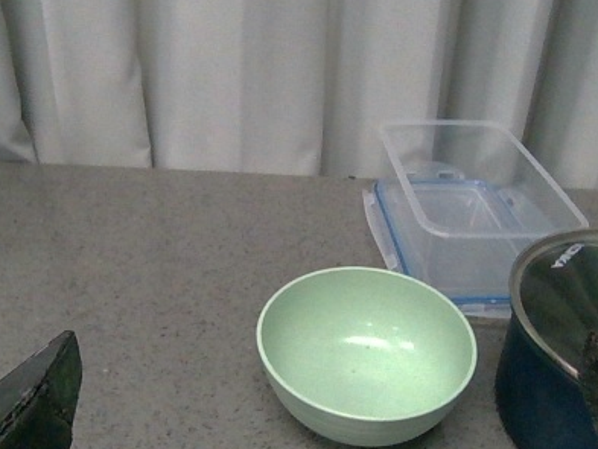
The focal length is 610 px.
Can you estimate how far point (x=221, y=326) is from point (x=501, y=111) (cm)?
38.3cm
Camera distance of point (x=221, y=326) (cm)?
47.0cm
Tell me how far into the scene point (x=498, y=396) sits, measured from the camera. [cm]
40.8cm
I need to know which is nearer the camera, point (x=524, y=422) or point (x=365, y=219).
point (x=524, y=422)
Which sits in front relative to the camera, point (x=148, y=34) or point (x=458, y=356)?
point (x=458, y=356)
